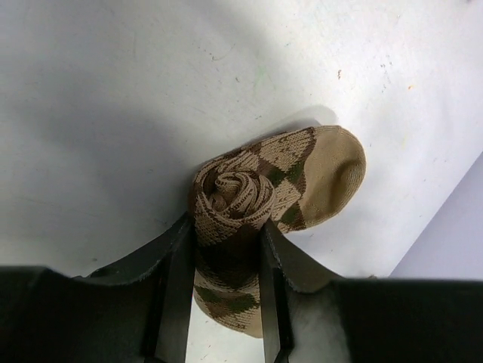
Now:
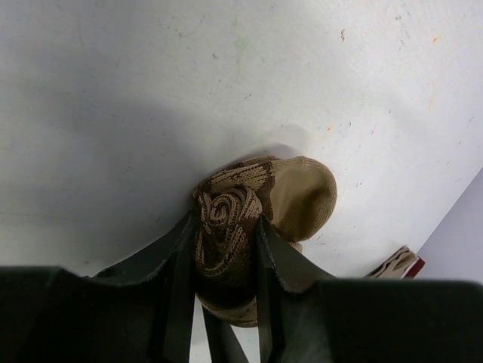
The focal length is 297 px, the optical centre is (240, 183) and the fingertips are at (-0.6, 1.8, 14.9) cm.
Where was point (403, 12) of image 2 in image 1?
[387, 61]
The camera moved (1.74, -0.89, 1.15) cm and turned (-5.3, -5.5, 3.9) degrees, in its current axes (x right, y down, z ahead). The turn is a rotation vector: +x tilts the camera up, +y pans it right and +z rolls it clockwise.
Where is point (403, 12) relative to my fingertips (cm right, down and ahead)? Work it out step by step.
Same point in image 1: (387, 61)
Lens distortion: small
With the camera's turn undone = (387, 61) rotated by (5.3, 5.5, -3.9) degrees = (422, 8)
Parallax in x = 422 - 403 = 19 px
Pixels from centre = 422 - 240 = 182 px
Depth = (focal length * move right - pixels from centre * move ahead) / parallax = (297 * 1.74 - 182 * 1.15) / 19 = (516.78 - 209.3) / 19 = 307.48 / 19 = 16.2 cm
Right of the camera ~ 9.0 cm
Down from the camera ~ -9.5 cm
From the fingertips = (right, down, depth) - fingertips = (9.0, -9.5, 16.2) - (-0.6, 1.8, 14.9) = (9.6, -11.3, 1.3) cm
Is that point where the fingertips would close? no
